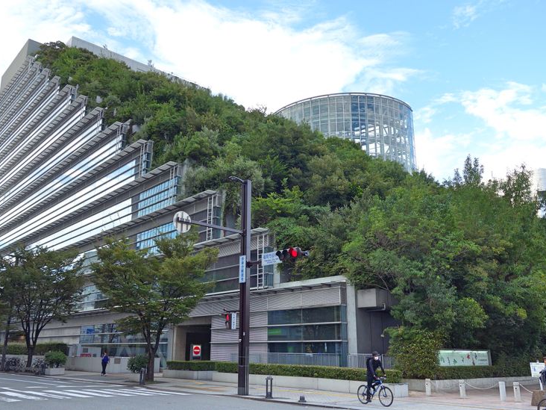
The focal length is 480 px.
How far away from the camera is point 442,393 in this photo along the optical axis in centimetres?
2197

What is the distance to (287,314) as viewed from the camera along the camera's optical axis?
98.1 ft

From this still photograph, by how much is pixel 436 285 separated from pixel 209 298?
1744 cm

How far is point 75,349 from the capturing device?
4729 cm

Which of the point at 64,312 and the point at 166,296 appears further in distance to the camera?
the point at 64,312

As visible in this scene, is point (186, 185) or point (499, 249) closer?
point (499, 249)

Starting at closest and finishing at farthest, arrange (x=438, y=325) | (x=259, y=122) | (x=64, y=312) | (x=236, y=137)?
(x=438, y=325) → (x=64, y=312) → (x=236, y=137) → (x=259, y=122)

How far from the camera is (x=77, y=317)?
1989 inches

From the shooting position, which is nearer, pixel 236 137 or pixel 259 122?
pixel 236 137

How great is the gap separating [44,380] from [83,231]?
29155 millimetres

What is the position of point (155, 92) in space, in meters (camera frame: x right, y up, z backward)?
(-14.52, 13.82, -59.32)

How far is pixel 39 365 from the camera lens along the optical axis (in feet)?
119

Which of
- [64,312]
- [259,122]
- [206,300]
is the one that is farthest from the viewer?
[259,122]

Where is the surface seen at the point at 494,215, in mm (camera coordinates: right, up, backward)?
(13069, -616, -28634)

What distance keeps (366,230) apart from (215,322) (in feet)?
45.6

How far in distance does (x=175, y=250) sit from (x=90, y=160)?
33.6 metres

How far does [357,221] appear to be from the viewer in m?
30.9

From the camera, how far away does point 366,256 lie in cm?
2527

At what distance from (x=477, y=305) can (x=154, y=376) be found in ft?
74.6

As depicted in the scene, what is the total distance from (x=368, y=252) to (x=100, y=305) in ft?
101

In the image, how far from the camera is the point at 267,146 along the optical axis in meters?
45.4

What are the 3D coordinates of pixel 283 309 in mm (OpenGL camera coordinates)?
(628, -6530, -30135)

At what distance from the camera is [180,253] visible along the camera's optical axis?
29.7 m
